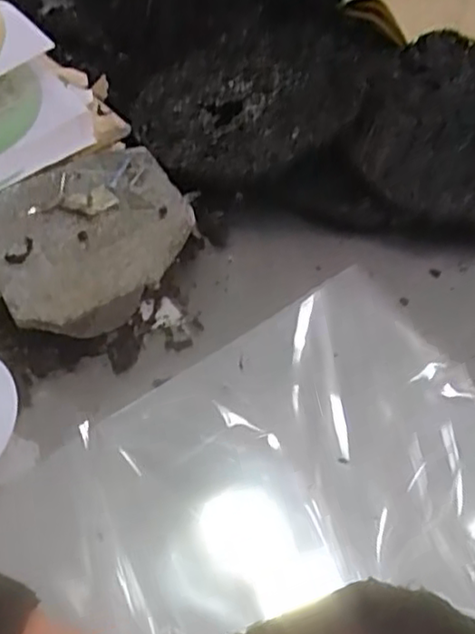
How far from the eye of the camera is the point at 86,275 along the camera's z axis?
47.3 cm

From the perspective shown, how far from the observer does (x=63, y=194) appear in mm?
516

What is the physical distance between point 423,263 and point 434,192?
5.5 centimetres

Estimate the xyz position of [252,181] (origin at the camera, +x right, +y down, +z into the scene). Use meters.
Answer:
(0.012, -0.104, 0.522)

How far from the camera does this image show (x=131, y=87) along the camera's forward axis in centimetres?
63.0

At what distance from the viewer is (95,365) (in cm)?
46.2

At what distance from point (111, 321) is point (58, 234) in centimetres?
7.7

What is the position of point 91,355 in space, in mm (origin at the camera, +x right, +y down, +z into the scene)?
(-102, 27, 468)

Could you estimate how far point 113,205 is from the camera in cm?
50.9

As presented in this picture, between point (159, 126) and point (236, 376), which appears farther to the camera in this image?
point (159, 126)

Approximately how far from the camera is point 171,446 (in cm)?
41.9

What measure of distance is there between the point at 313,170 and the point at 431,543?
0.290 metres

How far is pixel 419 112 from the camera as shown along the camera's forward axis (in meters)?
0.553

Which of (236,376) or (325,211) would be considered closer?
(236,376)

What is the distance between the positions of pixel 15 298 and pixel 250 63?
298 mm

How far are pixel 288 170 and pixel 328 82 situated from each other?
0.331ft

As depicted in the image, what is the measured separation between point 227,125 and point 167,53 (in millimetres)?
150

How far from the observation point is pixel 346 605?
0.998 ft

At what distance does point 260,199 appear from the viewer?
522 millimetres

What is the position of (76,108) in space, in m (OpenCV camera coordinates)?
(-0.134, -0.173, 0.577)

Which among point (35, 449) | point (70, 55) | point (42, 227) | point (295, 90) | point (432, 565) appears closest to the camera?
point (432, 565)

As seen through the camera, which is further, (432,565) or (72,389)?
(72,389)

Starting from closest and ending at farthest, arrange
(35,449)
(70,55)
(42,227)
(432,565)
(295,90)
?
(432,565) → (35,449) → (42,227) → (295,90) → (70,55)
